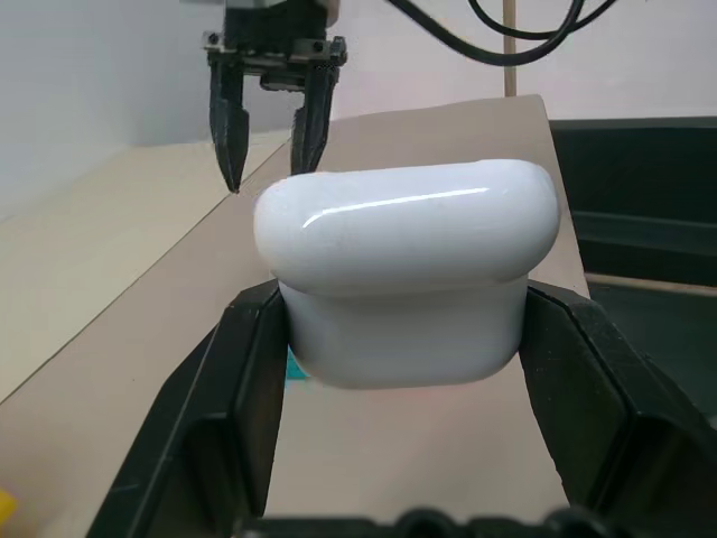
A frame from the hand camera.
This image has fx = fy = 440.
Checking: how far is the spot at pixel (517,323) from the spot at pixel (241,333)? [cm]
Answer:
5.3 cm
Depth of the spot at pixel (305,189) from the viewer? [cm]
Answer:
7.4 cm
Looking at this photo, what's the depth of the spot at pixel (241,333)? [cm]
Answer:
7.4 cm
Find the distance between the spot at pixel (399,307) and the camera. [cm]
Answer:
8.4 cm
